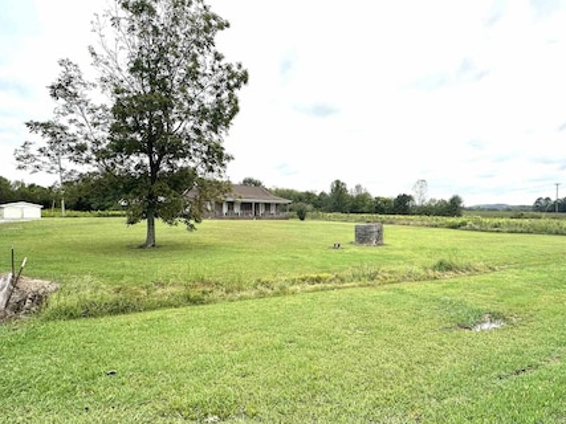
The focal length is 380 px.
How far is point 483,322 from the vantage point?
651 centimetres

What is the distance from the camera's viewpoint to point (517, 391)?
11.6ft

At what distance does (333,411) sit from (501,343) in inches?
132

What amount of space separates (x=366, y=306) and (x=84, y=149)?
16038mm

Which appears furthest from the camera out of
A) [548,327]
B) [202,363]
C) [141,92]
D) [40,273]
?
[141,92]

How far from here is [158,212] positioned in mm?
18879

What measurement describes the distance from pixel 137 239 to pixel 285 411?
70.0 feet

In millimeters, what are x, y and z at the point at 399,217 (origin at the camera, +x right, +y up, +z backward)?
(16392, -933, -50560)

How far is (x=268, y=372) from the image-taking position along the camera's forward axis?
14.7 ft

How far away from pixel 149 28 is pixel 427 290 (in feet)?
56.9

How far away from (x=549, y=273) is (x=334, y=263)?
7.40 m

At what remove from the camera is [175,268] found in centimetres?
1271

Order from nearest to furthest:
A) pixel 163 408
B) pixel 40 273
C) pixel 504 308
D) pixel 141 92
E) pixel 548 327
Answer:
pixel 163 408 < pixel 548 327 < pixel 504 308 < pixel 40 273 < pixel 141 92

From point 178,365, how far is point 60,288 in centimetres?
574

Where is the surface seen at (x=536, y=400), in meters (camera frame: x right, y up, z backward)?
(2.47, -1.85, -3.29)

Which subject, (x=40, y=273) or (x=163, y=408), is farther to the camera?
(x=40, y=273)

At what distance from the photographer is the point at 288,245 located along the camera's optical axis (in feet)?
66.1

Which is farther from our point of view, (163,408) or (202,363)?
(202,363)

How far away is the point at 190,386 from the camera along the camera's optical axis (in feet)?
13.7

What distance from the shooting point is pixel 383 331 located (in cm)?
604

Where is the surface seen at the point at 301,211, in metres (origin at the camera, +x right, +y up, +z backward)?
(3.05, -0.06, -55.53)

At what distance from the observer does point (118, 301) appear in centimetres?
839

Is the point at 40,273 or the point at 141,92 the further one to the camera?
the point at 141,92
